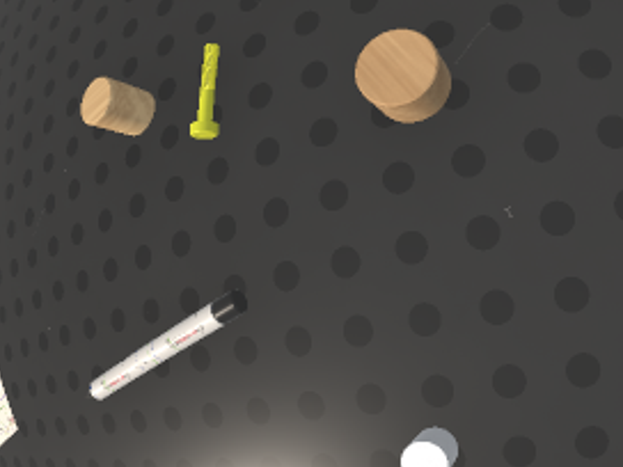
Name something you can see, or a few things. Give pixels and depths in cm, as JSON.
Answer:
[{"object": "bolt", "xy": [207, 97], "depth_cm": 26.2}, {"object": "marker", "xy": [170, 342], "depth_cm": 25.9}, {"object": "cap", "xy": [429, 456], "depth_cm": 18.3}]

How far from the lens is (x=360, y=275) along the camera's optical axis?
22.5 cm

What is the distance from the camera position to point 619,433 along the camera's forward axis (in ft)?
0.544

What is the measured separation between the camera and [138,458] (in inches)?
11.33

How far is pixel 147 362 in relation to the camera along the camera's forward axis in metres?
0.269

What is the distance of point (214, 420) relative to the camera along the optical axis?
25.9 cm

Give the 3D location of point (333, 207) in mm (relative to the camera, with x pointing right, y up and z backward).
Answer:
(10, 12, -234)

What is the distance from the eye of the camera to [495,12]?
8.10 inches

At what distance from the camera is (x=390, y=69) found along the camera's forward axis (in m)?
0.200

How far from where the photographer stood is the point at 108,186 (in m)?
0.310

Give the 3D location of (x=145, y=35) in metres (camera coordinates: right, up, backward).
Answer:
(-0.112, 0.132, -0.308)
